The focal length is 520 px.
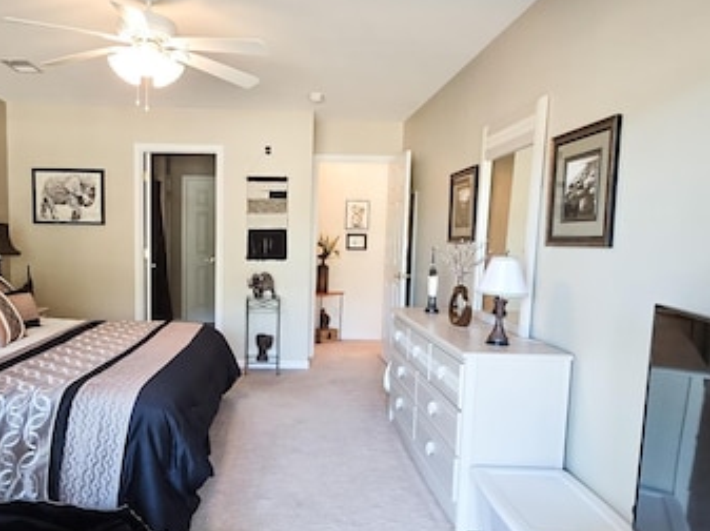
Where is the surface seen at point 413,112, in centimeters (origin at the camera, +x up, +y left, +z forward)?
(144, -49, 515)

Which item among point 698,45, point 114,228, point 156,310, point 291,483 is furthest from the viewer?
point 156,310

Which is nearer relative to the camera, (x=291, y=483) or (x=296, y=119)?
(x=291, y=483)

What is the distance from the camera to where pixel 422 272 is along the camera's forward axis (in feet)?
16.8

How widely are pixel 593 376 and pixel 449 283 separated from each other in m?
1.94

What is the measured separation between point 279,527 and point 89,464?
90 cm

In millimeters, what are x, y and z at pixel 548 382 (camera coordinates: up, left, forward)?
(-507, -794, 2358)

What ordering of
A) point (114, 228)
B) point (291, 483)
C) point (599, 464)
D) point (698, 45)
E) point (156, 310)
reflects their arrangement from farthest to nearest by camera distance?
point (156, 310) > point (114, 228) > point (291, 483) > point (599, 464) > point (698, 45)

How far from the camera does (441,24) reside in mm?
3056

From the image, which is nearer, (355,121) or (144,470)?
(144,470)

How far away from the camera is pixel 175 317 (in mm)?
5834

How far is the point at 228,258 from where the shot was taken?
498 cm

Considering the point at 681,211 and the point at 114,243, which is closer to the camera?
the point at 681,211

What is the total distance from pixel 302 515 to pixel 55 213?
381 cm

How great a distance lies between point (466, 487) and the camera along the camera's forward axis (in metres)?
2.36

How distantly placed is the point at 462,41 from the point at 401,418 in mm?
2353

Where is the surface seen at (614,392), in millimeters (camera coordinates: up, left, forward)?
(-486, -940, 2111)

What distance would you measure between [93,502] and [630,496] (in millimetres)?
2010

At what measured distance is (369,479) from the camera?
2.85m

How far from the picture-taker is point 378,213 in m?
6.54

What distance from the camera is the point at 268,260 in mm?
5053

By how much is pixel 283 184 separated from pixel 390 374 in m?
2.22

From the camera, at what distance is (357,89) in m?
4.34
